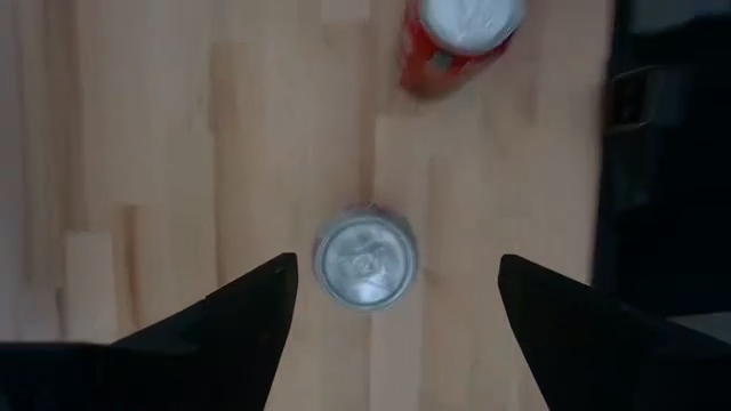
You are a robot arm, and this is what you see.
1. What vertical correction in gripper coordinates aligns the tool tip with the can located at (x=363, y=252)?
It's 3.7 centimeters down in the gripper's frame.
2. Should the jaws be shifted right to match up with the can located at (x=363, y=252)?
No.
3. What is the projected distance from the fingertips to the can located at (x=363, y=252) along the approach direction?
About 8.6 centimeters along the axis.
